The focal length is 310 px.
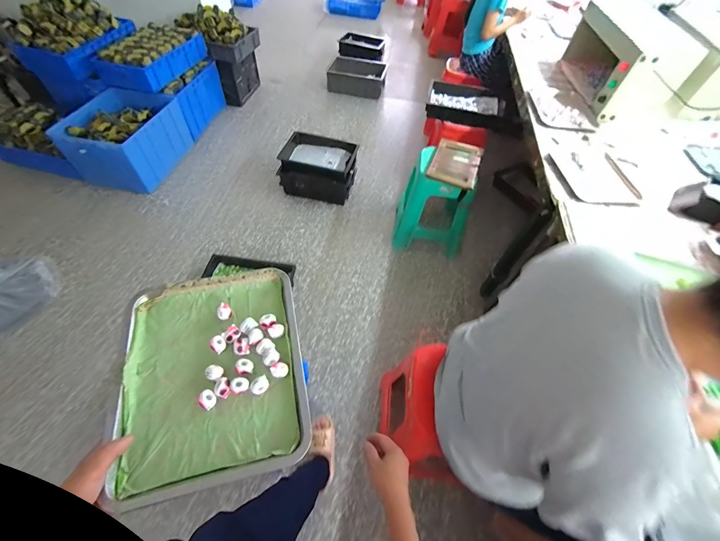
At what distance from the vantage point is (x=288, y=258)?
5.455 feet

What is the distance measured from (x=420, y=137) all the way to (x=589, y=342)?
217.4cm

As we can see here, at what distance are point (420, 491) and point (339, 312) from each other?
774mm

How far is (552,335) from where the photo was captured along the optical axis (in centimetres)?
50.0

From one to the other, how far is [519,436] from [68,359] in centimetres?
173.9

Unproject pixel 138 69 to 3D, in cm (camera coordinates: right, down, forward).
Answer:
(-131.1, -118.4, 184.2)

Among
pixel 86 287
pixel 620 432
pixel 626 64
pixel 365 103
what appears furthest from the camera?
pixel 365 103

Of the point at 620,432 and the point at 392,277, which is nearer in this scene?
the point at 620,432

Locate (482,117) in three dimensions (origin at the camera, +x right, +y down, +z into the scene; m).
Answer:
(0.668, -0.833, 1.704)

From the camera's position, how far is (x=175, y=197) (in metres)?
1.87

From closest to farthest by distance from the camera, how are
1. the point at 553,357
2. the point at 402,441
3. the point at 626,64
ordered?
the point at 553,357 → the point at 402,441 → the point at 626,64

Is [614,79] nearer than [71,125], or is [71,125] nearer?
[614,79]

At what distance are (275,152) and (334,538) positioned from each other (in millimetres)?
2092

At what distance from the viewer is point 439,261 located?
5.746ft

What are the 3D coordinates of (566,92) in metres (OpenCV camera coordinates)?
(0.965, -0.829, 1.457)

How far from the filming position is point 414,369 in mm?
950

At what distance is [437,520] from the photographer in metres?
1.05

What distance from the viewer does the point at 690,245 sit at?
2.906 feet

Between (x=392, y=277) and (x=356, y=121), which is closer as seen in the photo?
(x=392, y=277)

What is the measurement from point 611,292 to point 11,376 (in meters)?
2.04

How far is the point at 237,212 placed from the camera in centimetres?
183.6

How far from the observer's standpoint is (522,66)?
159.5 cm

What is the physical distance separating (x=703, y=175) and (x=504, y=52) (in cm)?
129.4
